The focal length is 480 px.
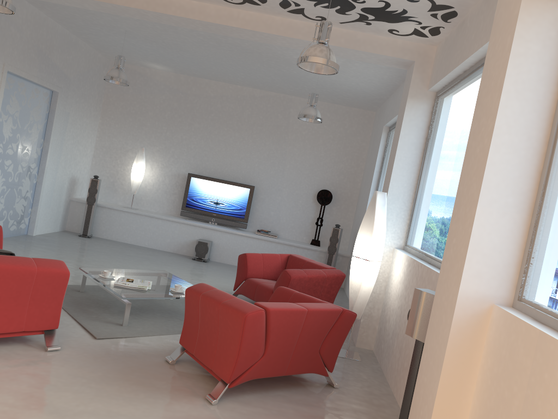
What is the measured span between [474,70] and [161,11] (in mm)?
3469

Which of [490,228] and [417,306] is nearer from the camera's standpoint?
[490,228]

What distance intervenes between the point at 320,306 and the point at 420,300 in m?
0.90

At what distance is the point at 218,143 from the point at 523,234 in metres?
7.76

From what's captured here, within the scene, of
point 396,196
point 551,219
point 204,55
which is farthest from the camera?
point 204,55

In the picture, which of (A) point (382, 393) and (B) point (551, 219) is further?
(A) point (382, 393)

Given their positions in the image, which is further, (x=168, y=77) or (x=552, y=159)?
(x=168, y=77)

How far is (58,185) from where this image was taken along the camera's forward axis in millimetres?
8791

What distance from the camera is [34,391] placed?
123 inches

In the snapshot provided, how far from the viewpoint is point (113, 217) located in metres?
9.38

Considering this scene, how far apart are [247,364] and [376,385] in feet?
5.06

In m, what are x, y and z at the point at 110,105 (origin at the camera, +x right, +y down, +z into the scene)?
(-3.46, -2.13, 9.91)

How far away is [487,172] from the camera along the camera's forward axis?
2.67 metres

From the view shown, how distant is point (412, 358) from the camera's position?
10.8ft

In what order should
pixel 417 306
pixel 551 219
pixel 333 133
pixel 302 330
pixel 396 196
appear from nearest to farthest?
1. pixel 551 219
2. pixel 417 306
3. pixel 302 330
4. pixel 396 196
5. pixel 333 133

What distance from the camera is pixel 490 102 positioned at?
279cm

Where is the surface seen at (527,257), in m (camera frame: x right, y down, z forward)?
(1.35, 0.26, 2.63)

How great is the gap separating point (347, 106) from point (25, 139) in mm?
5825

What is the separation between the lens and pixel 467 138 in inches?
162

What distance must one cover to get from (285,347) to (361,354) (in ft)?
6.11

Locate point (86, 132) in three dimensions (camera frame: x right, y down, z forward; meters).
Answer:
(-3.77, -1.50, 9.46)

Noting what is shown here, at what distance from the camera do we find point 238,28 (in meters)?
5.52

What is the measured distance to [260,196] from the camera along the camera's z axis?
984cm
